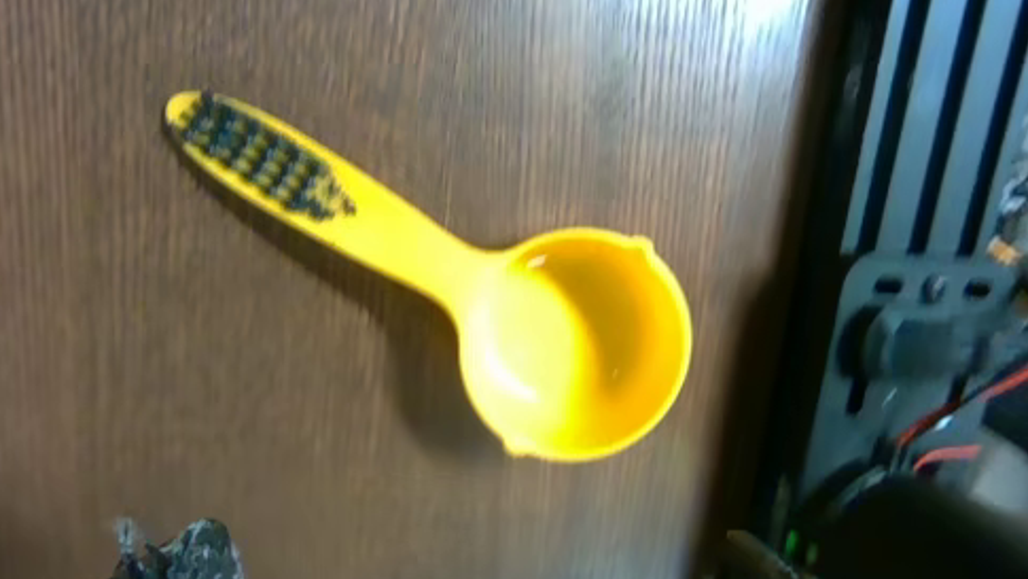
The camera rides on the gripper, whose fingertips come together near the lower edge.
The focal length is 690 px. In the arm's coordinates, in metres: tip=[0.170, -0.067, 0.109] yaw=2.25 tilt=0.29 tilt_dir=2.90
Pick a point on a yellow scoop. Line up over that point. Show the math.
Yellow scoop: at (566, 306)
Where the gripper would land: (389, 324)
Error right in the image ≈ 0.055 m
Error up in the image ≈ 0.003 m
Image right, in the arm's axes = (cos(yaw), sin(yaw)) = (cos(2.25), sin(2.25)) = (-0.628, 0.778)
Image up, in the arm's axes = (-sin(yaw), cos(yaw)) = (-0.778, -0.628)
Move = error right × image right + error up × image up = 0.055 × (-0.628, 0.778) + 0.003 × (-0.778, -0.628) = (-0.037, 0.041) m
New position = tip + move = (0.170, -0.067) + (-0.037, 0.041) = (0.133, -0.026) m
Length of the move = √((-0.037)² + 0.041²) = 0.055 m
Lined up before moving (within 0.02 m)? 0.055 ≥ 0.02, so no
